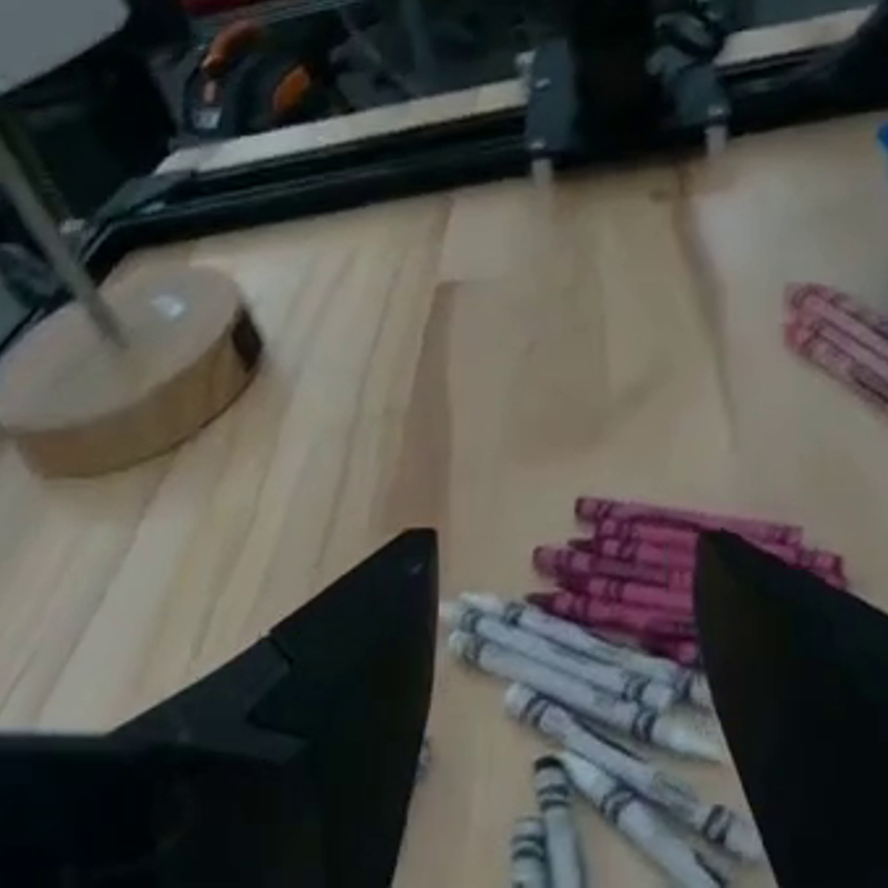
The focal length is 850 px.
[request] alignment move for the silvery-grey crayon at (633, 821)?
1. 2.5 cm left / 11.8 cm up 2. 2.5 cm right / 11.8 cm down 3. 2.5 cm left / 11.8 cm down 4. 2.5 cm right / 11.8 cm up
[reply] 2
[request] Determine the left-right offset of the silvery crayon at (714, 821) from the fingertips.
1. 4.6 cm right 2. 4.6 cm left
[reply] 1
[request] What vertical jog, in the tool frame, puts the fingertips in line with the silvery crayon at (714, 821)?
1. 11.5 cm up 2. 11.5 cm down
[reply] 2
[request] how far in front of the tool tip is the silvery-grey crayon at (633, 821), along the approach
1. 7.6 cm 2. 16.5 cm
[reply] 1
